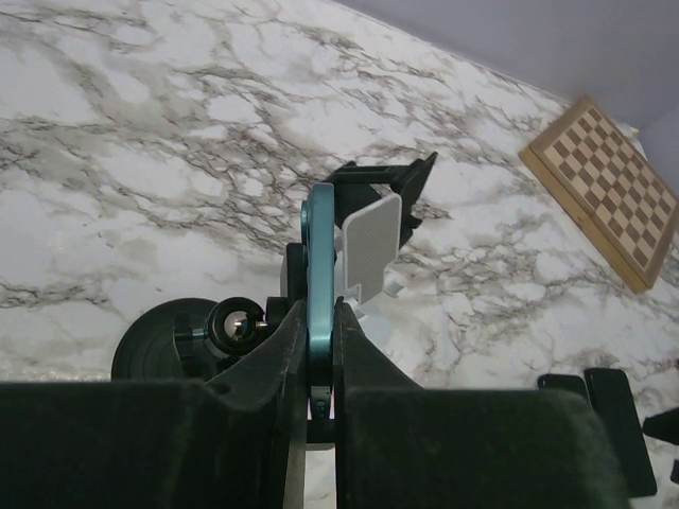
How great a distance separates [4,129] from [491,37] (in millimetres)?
677

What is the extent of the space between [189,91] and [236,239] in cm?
17.5

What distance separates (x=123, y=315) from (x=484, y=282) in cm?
39.5

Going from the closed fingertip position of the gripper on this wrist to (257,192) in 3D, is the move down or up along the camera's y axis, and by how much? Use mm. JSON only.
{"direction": "up", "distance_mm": 87}

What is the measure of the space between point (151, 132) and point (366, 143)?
24.7 cm

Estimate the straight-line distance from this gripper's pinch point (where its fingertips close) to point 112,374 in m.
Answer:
0.228

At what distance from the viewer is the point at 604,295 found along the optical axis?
60.6 cm

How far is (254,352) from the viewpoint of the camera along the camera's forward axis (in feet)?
0.317

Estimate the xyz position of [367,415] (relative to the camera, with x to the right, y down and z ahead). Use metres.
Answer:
(0.002, 0.012, 0.033)

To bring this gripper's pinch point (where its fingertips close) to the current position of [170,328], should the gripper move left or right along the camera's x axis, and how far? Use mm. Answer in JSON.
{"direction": "left", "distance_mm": 127}

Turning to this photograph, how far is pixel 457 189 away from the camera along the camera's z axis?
0.559 metres

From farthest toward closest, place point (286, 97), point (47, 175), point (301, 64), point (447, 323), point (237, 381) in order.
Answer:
point (301, 64), point (286, 97), point (447, 323), point (47, 175), point (237, 381)

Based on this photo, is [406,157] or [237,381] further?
[406,157]

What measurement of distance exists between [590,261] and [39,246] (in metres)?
0.685

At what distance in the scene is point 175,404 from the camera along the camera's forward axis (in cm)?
3.3

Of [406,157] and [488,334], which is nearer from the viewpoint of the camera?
[488,334]

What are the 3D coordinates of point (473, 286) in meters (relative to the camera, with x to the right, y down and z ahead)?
(0.158, 0.033, 0.501)

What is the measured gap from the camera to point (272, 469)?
2.35 inches

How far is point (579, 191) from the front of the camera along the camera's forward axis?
642mm

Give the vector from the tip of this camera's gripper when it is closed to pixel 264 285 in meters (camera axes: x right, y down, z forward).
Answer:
(-0.066, 0.006, 0.239)

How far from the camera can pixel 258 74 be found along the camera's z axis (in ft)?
1.597

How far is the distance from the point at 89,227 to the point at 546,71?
30.52 inches

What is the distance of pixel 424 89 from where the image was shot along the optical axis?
0.616 meters

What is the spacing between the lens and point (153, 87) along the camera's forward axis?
420 mm

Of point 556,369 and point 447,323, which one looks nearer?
point 447,323

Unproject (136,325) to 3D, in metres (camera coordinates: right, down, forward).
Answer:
(-0.158, 0.050, 0.316)

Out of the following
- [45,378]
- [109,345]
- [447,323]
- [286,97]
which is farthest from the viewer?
[286,97]
